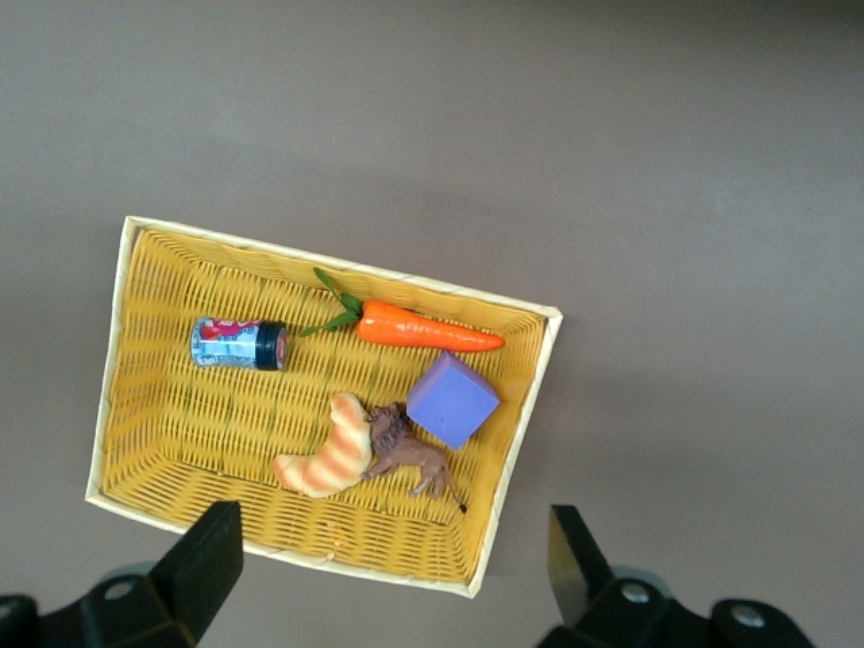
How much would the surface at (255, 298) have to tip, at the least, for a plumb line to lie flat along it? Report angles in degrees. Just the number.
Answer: 89
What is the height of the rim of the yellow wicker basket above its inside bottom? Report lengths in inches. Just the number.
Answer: 2.5
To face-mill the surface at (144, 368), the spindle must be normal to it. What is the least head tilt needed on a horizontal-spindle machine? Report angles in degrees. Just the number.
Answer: 18
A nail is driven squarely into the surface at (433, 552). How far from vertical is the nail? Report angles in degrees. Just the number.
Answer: 67
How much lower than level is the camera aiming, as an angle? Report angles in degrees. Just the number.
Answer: 82
